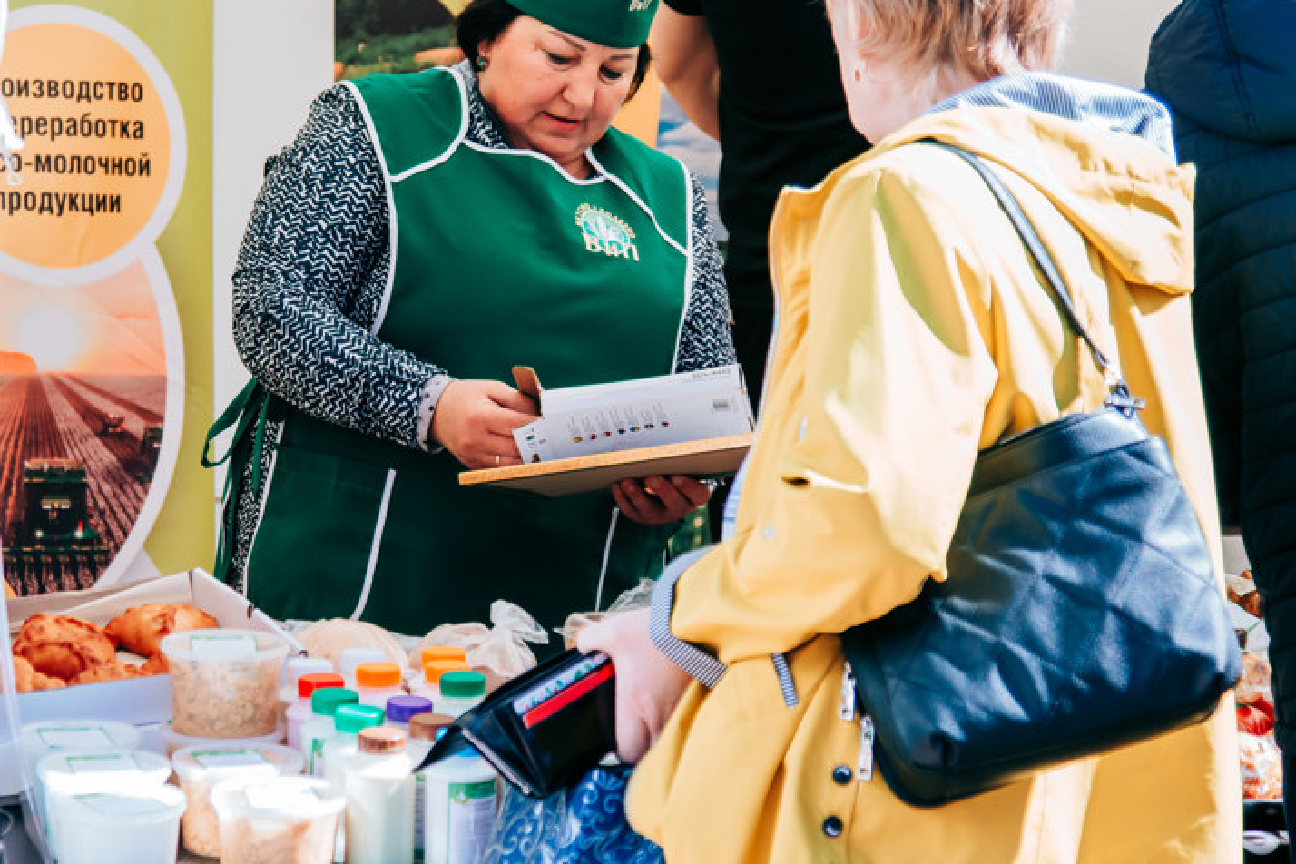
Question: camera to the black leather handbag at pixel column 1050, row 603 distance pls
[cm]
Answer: 183.5 centimetres

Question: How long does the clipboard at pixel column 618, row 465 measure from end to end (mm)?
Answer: 301 millimetres

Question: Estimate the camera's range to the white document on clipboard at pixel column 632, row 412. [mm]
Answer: 2635 millimetres

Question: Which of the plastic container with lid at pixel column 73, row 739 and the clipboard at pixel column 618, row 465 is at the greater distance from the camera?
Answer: the clipboard

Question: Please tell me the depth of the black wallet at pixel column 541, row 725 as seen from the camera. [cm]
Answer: 196.6 centimetres

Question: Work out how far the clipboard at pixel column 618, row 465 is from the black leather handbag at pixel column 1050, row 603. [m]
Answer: 0.775 metres

